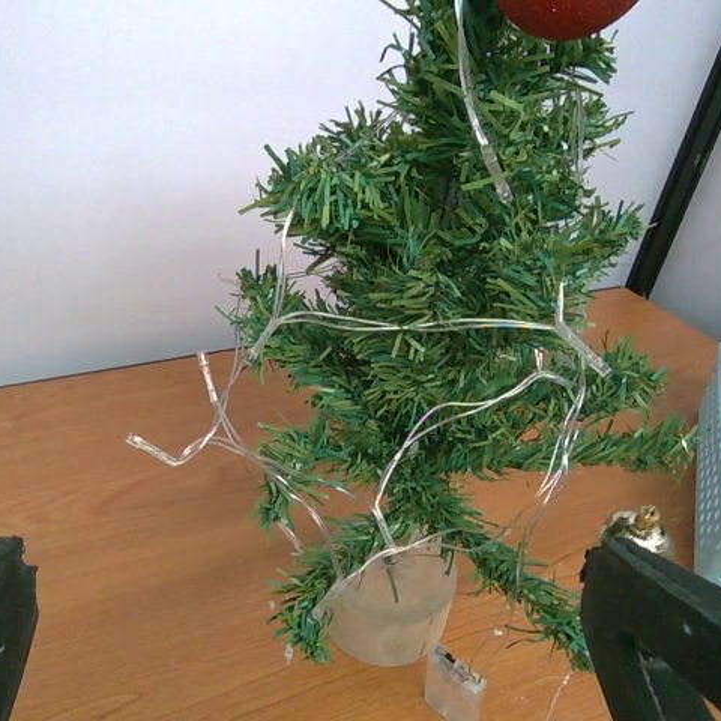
Which image half, left or right, should the arm drop a lid in so it shares a side with the small metallic bell seen at <642, 526>?
Answer: Right
Scrolling through this picture from its lower end, which of the tree seen at <388, 199> or the small metallic bell seen at <642, 526> do you come across first?
Answer: The small metallic bell
In a horizontally flipped copy of this image, which side of the small metallic bell seen at <642, 526> would the tree seen at <388, 199> be on, right or left?
Answer: Right
